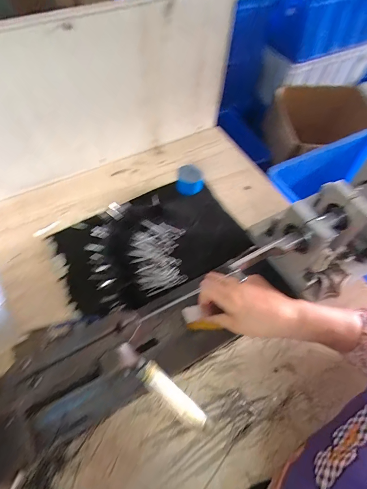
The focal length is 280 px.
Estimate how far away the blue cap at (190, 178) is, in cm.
55.9
